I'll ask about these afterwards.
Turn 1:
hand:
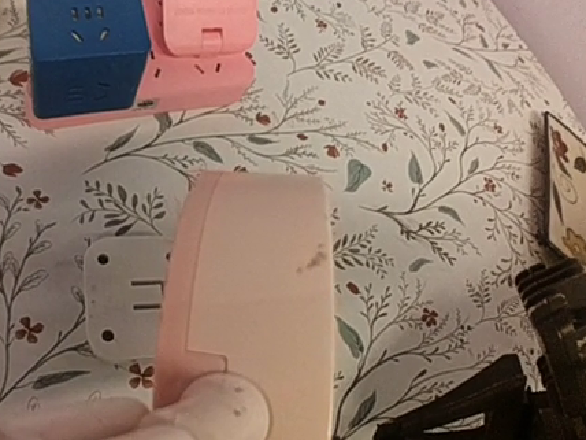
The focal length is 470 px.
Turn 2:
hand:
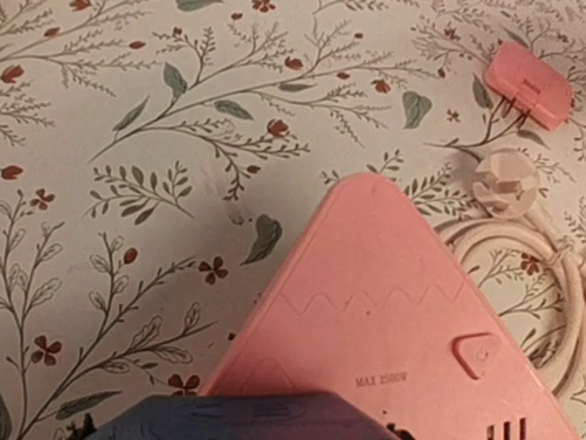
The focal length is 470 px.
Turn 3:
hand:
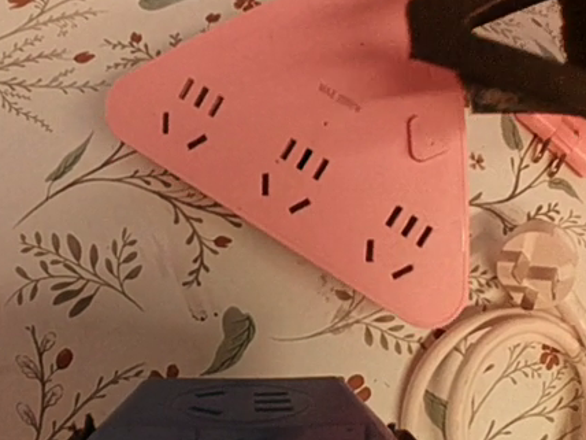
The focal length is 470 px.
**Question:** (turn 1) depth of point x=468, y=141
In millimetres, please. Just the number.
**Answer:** 420

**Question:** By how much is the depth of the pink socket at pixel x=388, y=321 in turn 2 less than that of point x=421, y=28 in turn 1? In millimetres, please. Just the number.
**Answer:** 359

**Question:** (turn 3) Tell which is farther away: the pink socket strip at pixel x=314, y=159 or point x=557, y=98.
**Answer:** pink socket strip at pixel x=314, y=159

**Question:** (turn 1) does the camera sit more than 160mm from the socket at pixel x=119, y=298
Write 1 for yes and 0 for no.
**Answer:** 1

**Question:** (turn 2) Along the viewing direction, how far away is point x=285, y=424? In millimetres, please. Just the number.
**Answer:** 85

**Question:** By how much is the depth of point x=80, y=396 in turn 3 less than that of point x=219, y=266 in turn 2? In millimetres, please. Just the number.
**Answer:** 62

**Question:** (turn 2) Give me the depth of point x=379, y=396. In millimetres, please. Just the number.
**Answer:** 127

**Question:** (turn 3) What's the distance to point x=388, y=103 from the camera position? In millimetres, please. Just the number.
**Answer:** 155

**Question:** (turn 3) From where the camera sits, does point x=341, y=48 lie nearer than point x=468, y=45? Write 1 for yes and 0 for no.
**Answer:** 0

